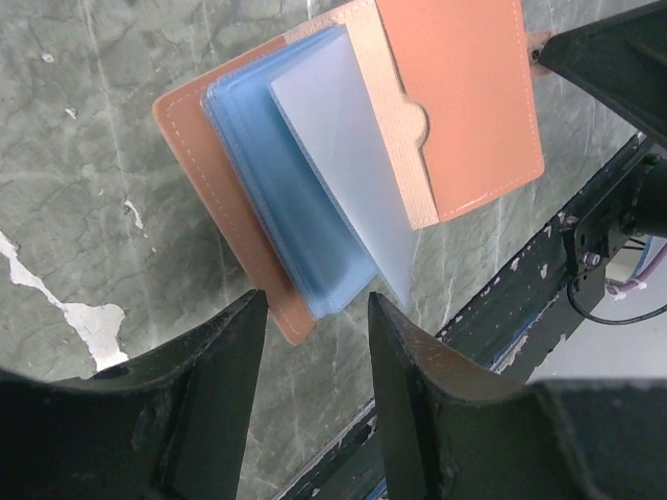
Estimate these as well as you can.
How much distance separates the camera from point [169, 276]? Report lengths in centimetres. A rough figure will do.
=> approx. 15 centimetres
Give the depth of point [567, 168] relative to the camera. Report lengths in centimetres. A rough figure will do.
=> approx. 29 centimetres
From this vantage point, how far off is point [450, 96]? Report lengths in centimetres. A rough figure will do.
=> approx. 17 centimetres
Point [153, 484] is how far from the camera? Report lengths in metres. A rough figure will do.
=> approx. 0.07 metres
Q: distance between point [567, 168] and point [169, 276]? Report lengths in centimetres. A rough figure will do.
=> approx. 27 centimetres
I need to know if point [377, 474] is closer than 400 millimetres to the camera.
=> yes
